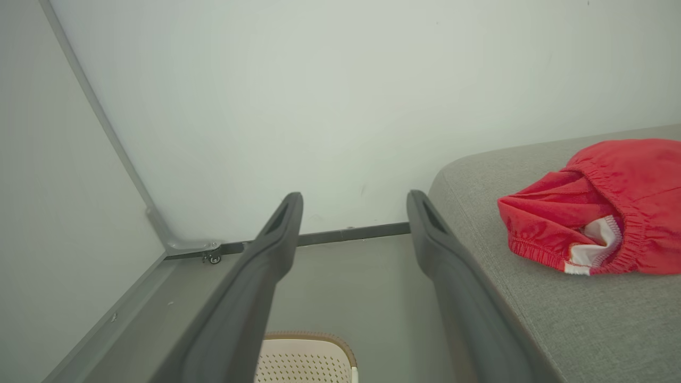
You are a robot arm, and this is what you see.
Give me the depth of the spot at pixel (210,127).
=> 802 mm.
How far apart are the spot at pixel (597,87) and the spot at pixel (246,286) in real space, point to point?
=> 937 mm.
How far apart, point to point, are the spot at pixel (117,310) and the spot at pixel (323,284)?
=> 625 mm.
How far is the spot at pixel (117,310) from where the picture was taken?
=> 770 mm.
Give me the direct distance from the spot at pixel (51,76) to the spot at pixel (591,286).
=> 1182 mm.
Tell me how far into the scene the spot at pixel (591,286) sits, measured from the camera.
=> 225 mm.
